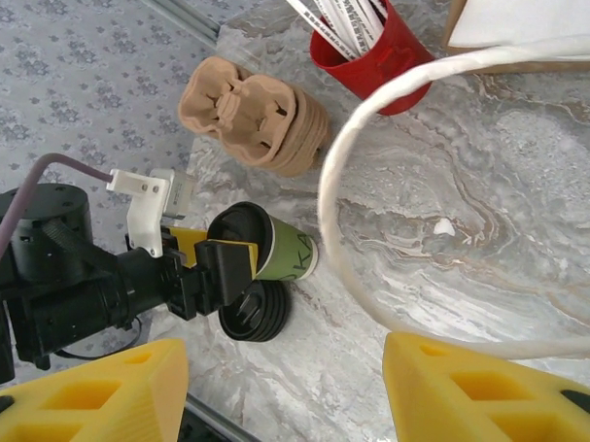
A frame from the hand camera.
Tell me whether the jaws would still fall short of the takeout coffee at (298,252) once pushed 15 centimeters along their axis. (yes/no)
yes
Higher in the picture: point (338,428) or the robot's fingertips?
the robot's fingertips
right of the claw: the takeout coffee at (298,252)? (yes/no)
yes
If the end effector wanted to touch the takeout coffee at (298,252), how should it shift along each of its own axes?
2.2 centimeters right, then 16.5 centimeters down, then 31.5 centimeters forward
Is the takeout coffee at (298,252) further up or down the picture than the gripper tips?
up
